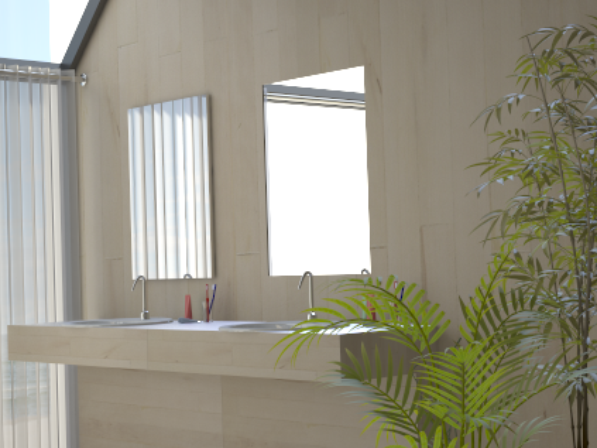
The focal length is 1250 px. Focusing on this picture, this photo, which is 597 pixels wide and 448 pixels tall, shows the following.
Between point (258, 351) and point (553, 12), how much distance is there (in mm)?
1702

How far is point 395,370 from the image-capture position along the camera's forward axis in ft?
15.5

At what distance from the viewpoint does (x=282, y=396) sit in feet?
17.6

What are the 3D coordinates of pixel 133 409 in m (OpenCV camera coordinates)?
(-0.81, 0.91, 6.21)

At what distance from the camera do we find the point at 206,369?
5.12 meters

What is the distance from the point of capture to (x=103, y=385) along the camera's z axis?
640 cm

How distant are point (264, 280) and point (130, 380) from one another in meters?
1.02

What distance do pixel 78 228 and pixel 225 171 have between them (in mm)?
1181

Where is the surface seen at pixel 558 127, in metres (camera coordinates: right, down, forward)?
(0.93, -0.34, 4.45)

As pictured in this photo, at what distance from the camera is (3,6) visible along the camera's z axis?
1660 centimetres

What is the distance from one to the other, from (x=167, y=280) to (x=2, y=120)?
1.20m

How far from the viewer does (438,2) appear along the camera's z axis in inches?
192

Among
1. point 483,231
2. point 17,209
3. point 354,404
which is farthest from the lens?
point 17,209

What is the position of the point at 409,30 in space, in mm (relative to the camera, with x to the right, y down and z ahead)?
(448, -775, 4986)

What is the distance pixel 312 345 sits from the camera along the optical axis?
15.2 feet

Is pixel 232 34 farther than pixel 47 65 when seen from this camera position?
No

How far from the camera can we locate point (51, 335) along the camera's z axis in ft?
19.7

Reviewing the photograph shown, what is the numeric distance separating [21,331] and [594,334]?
10.0 ft

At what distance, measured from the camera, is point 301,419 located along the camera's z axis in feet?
17.3

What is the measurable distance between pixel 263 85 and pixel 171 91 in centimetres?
69

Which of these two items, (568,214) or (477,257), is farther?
(477,257)

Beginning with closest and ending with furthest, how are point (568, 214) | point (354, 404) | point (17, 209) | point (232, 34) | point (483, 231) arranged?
point (568, 214), point (483, 231), point (354, 404), point (232, 34), point (17, 209)

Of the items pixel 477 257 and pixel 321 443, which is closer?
pixel 477 257
